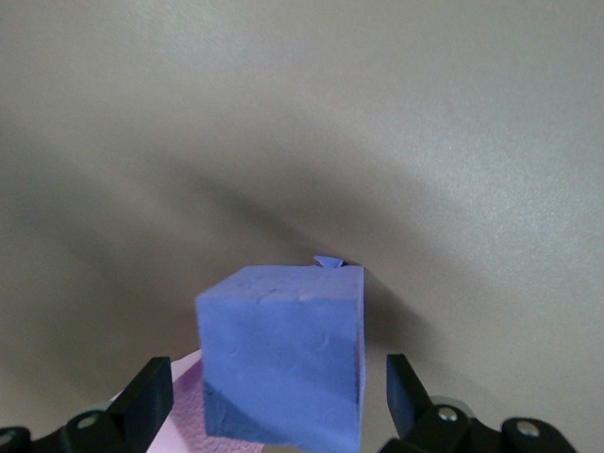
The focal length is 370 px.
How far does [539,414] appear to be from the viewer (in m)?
0.168

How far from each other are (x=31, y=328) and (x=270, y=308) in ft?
0.657

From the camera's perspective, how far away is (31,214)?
223 millimetres

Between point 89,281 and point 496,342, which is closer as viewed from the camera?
point 496,342

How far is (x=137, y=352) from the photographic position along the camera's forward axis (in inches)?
8.50

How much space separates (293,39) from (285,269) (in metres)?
0.112

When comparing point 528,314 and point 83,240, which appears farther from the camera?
point 83,240

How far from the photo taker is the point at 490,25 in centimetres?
15.6

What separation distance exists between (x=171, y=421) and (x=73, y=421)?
0.055 metres

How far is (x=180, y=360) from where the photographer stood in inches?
7.93

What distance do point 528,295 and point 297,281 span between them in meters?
0.105

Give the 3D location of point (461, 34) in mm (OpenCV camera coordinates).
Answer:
(69, -85, 159)

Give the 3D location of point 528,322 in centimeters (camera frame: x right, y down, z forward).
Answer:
(10.2, 4.3, 16.5)

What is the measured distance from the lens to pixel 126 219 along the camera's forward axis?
207 millimetres

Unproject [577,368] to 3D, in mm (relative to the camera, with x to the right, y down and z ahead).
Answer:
(122, 63, 162)

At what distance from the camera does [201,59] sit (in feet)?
0.615

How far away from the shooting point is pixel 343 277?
15.3 cm

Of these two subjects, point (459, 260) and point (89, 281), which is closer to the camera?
point (459, 260)

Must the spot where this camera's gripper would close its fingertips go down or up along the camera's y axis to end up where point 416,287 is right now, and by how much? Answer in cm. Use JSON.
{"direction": "up", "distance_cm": 3.1}

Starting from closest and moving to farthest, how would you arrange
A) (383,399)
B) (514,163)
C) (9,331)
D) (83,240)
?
1. (514,163)
2. (383,399)
3. (83,240)
4. (9,331)

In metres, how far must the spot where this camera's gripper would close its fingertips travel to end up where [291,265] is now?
0.047

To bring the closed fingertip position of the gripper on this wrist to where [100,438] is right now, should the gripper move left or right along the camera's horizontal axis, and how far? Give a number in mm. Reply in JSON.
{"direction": "left", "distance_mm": 43}

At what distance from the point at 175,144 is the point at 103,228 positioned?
2.67 inches

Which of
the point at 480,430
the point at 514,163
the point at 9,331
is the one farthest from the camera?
the point at 9,331

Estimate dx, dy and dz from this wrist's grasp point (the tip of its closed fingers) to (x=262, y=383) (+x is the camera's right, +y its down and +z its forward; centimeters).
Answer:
(-0.4, -0.5, -3.5)

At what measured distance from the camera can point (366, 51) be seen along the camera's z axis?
169 millimetres

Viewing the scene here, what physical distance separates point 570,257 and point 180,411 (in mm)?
181
